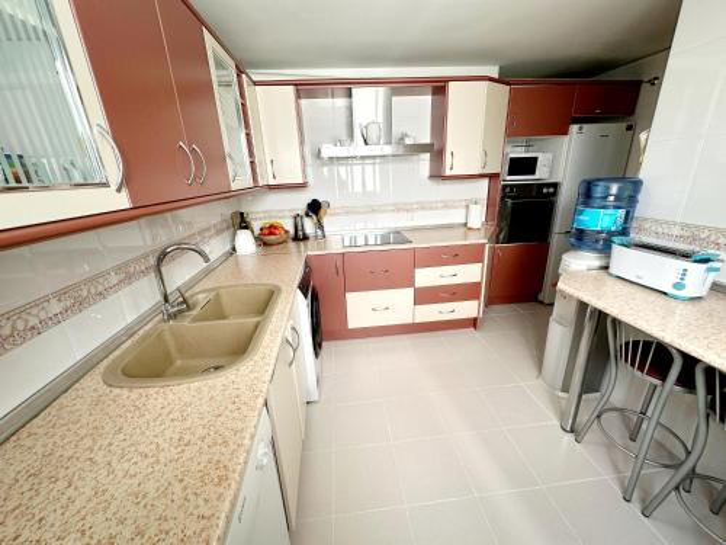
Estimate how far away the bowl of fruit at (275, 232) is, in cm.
234.2
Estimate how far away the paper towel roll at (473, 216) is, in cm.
255.3
